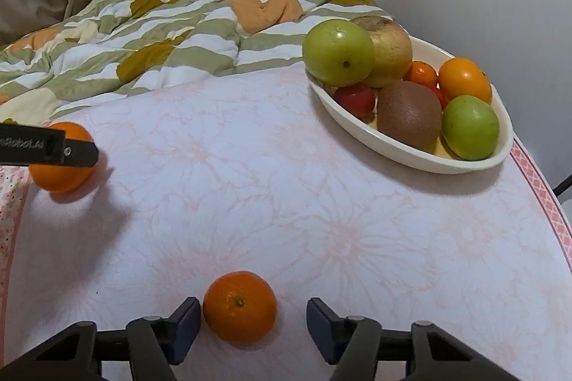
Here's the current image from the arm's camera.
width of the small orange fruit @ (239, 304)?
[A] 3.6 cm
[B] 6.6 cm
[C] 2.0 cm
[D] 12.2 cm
[A]
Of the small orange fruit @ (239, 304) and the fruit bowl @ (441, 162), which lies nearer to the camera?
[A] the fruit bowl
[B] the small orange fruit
[B]
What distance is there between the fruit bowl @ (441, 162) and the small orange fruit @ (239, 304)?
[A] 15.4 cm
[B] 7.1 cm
[A]
